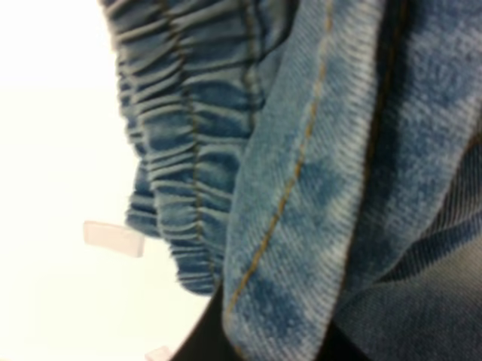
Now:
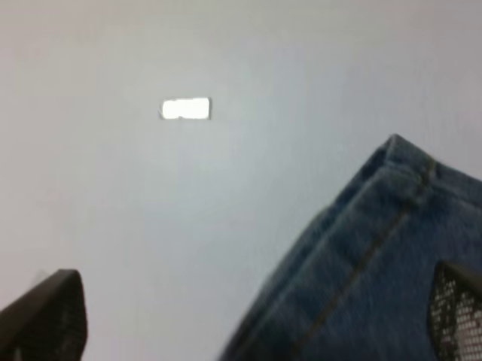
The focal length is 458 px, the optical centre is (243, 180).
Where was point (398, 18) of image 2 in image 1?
out of view
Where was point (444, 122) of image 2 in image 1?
out of view
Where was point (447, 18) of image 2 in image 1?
out of view
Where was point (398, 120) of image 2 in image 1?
out of view
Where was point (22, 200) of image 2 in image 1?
out of view
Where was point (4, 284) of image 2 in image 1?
out of view
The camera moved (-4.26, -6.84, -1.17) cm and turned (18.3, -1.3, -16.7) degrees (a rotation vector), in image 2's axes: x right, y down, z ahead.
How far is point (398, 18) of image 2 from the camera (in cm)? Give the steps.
Same point in image 1: out of view, so can't triangulate
Estimated depth ≈ 20.8 cm
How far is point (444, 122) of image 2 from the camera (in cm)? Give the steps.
Same point in image 1: out of view, so can't triangulate
Estimated depth ≈ 19.8 cm
